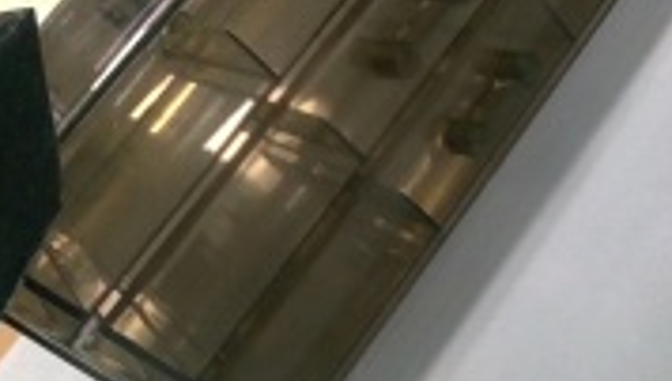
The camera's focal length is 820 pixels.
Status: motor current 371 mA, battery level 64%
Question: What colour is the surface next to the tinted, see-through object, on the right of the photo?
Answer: white or pale grey

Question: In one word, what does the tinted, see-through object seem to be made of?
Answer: plastic

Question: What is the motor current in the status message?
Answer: 371 mA

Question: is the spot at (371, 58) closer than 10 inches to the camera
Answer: yes

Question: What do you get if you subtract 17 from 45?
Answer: 28

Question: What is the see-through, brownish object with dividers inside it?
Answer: a compartment box

